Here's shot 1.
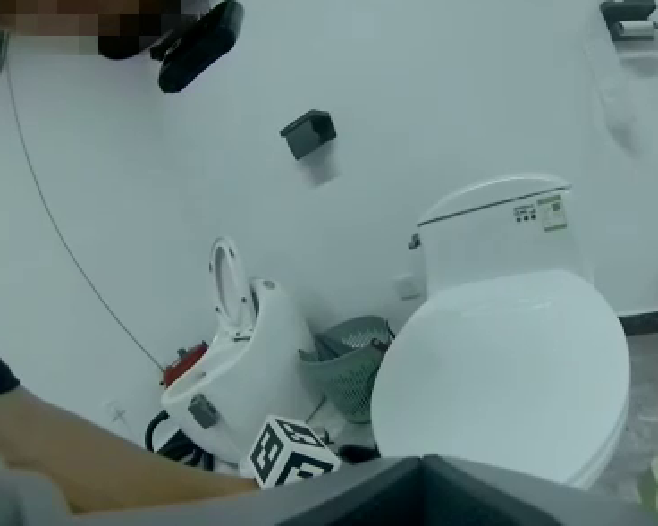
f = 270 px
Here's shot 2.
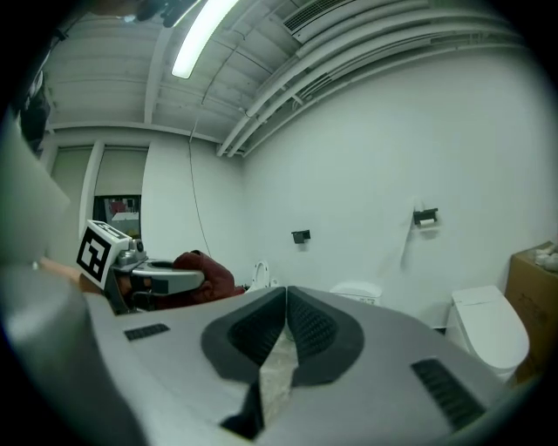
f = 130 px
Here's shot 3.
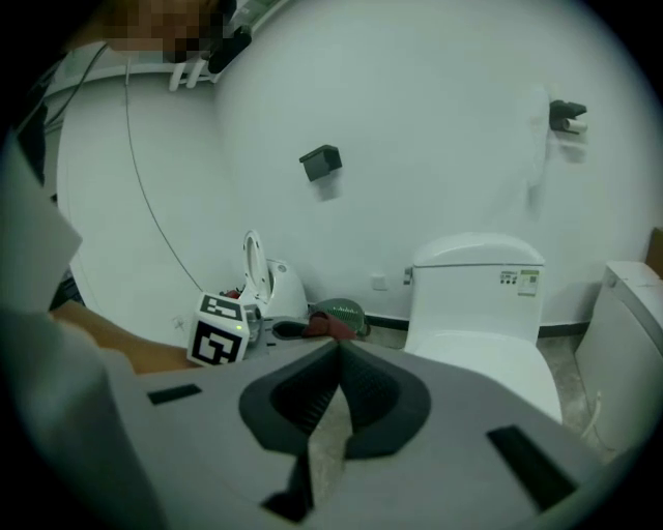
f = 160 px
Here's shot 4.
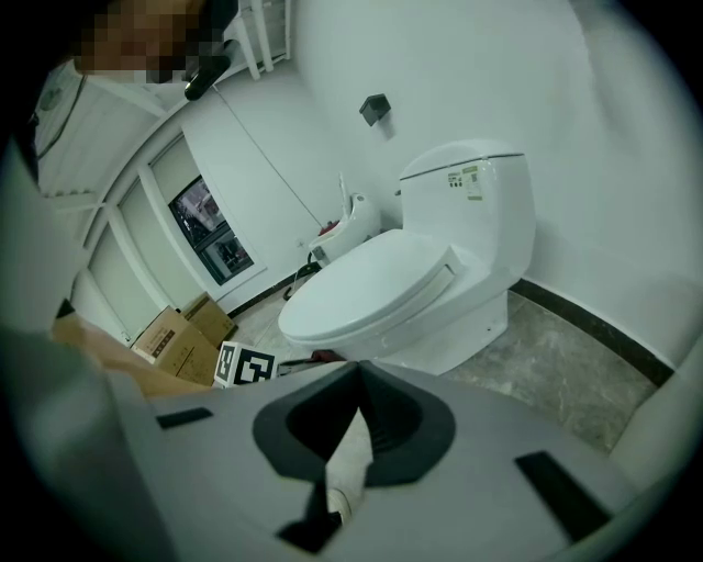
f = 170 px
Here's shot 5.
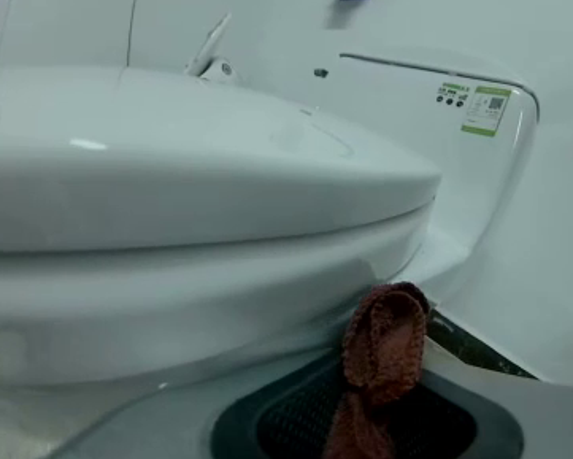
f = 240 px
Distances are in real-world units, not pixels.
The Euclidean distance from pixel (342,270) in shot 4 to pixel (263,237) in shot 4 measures 177.9 centimetres.
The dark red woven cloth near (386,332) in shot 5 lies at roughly 8.7 centimetres from the camera.
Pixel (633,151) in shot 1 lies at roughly 47.5 centimetres from the camera.
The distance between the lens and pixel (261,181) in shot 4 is 156.9 centimetres.
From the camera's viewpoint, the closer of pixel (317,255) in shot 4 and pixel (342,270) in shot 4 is pixel (342,270) in shot 4.
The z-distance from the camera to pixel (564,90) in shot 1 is 57.0 centimetres.
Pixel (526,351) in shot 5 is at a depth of 38.9 centimetres.
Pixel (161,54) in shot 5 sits 130.2 centimetres from the camera.
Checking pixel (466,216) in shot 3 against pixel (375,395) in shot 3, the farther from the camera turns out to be pixel (466,216) in shot 3.
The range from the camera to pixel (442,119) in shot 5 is 27.0 centimetres.
